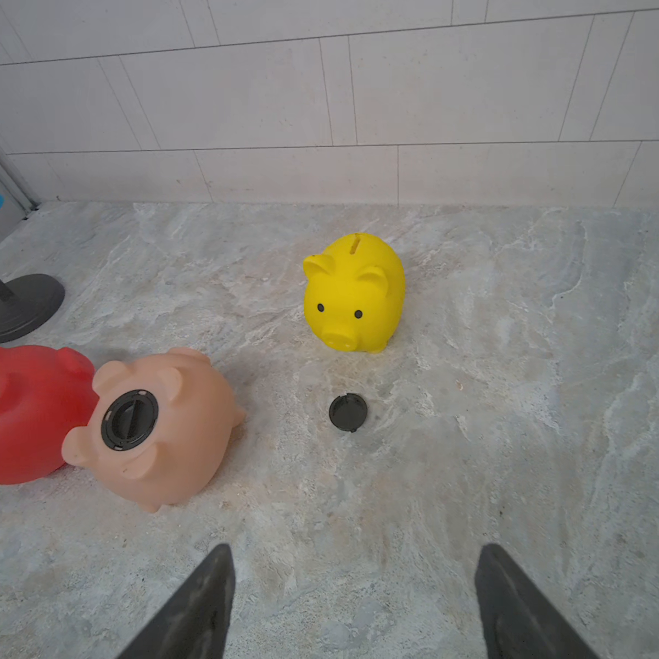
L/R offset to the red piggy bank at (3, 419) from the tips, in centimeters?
27.9cm left
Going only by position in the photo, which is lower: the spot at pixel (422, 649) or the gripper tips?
The spot at pixel (422, 649)
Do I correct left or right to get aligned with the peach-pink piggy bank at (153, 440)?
Left
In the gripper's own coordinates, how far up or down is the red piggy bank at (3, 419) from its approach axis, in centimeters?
8.8cm down
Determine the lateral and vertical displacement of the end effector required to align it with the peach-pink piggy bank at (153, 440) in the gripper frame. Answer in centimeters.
14.4cm left, then 8.3cm down
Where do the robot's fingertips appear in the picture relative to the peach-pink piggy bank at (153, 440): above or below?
Below
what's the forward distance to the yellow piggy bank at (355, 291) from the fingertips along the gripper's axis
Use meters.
0.257m
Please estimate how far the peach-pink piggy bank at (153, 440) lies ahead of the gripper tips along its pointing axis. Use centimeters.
14.4cm
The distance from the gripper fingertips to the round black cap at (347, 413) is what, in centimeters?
26.1cm
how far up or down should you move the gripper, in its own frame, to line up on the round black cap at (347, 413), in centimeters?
12.3cm down
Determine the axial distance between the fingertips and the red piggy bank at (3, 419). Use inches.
6.8in
